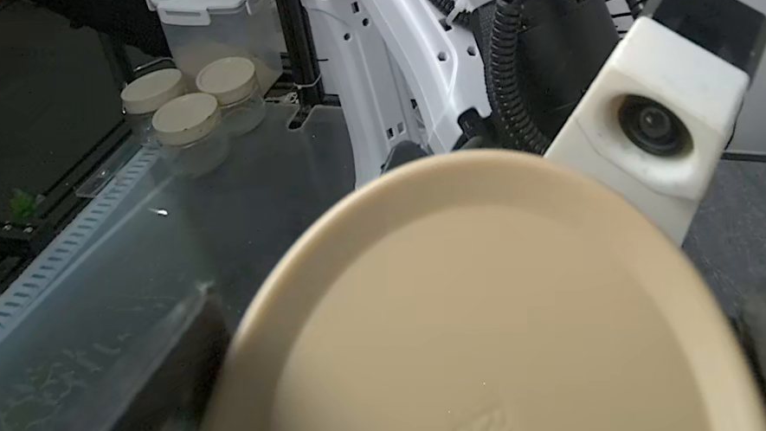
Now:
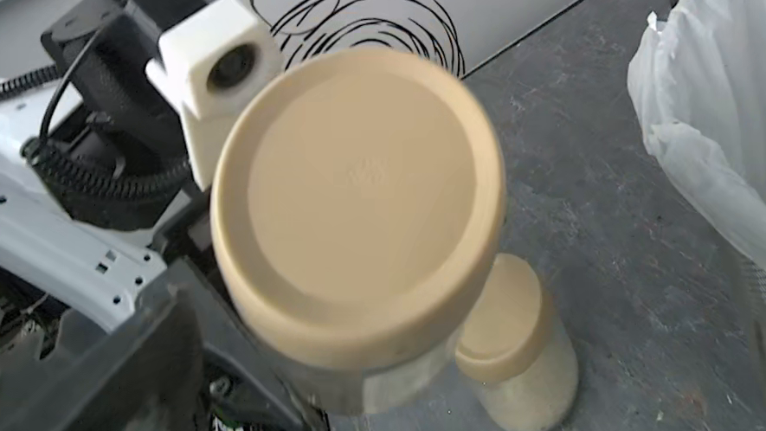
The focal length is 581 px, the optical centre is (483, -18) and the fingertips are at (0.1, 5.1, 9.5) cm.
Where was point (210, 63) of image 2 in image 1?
[636, 97]
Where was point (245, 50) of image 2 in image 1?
[683, 128]
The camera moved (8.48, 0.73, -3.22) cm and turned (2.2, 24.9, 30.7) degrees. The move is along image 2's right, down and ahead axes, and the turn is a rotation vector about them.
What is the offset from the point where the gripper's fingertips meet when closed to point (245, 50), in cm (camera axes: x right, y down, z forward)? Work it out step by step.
Same point in image 1: (683, 128)
Lens distortion: small
Corrected for the turn = (683, 128) rotated by (-2.2, -24.9, -30.7) degrees = (483, 89)
Shift in x = 483 - 245 = 238 px
Pixels from centre = 483 - 483 = 0 px
Depth = (focal length × move right - pixels from centre × move ahead) / shift = (581 × 8.48 - 0 × (-3.22)) / 238 = (4926.88 - 0) / 238 = 4926.88 / 238 = 20.7 cm
Right of the camera = (x - centre x) × depth / focal length = (245 - 483) × 20.7 / 581 = -8.5 cm
Down from the camera = (y - centre y) × depth / focal length = (50 - (-18)) × 20.7 / 581 = 2.4 cm
From the fingertips = (right, down, depth) - fingertips = (-8.5, 2.4, 20.7) - (0.1, 5.1, 9.5) = (-8.6, -2.7, 11.2) cm
Between the fingers? no
